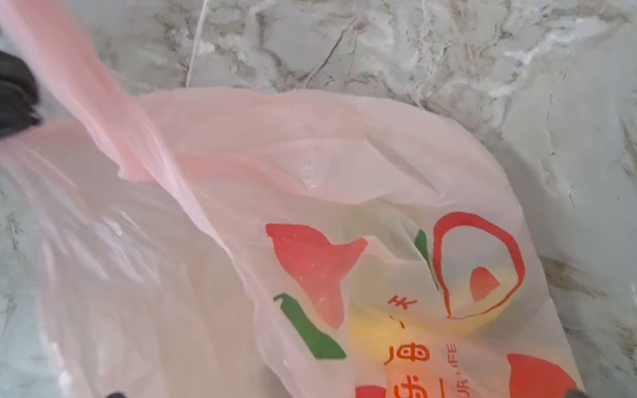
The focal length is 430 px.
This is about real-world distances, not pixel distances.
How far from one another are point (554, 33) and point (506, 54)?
0.176 feet

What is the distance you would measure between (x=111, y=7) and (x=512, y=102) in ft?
1.349

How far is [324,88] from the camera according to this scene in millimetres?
393

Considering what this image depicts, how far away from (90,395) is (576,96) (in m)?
0.416

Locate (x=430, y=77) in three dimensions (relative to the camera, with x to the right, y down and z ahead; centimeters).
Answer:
(10.4, -10.6, 38.7)

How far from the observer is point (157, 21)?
1.442 feet

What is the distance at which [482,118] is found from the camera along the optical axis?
0.368 meters

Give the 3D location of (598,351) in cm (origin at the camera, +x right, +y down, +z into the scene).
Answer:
(19.7, 10.0, 29.9)

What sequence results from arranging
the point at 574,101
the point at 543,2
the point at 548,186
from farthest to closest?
the point at 543,2 → the point at 574,101 → the point at 548,186

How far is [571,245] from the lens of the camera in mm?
324

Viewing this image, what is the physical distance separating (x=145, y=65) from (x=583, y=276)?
419 millimetres

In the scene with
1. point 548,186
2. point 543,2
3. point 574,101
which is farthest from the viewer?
point 543,2

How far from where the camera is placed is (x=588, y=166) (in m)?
0.343

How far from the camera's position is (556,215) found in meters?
0.333

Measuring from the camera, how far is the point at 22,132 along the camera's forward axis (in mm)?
119

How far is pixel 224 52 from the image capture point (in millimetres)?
418

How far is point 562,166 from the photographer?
34.6 centimetres

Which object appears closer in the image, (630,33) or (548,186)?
(548,186)

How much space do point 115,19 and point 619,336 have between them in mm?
519

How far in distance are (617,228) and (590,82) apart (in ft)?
0.423

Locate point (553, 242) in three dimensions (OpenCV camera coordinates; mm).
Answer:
(183, 31, 326)
